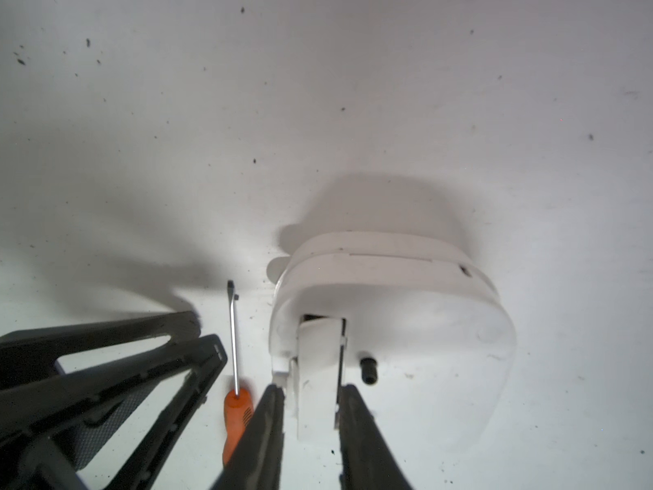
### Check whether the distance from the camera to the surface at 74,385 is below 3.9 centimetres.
No

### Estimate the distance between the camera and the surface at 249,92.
Approximately 10.4 centimetres

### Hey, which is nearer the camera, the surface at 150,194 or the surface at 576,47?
The surface at 576,47

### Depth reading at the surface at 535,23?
Approximately 9.3 centimetres

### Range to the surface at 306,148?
Approximately 11.2 centimetres

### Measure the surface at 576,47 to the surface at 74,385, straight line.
Approximately 19.0 centimetres

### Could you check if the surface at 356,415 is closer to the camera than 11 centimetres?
Yes

